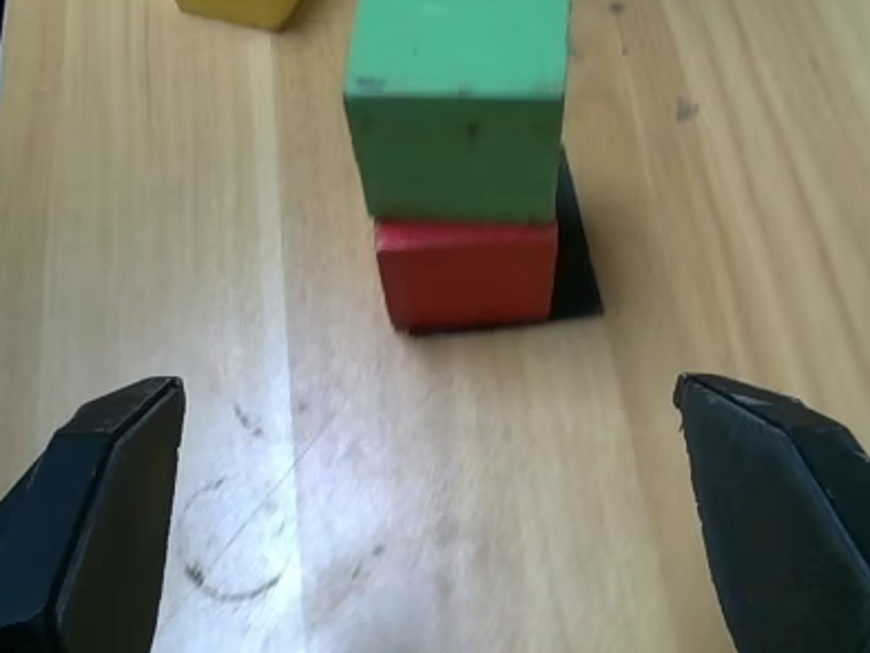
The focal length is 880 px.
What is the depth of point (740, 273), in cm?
21.8
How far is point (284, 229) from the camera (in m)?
0.246
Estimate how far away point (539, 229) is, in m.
0.186
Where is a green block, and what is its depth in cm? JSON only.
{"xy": [457, 58], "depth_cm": 15.7}
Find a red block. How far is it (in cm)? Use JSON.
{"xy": [452, 275], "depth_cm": 20.0}
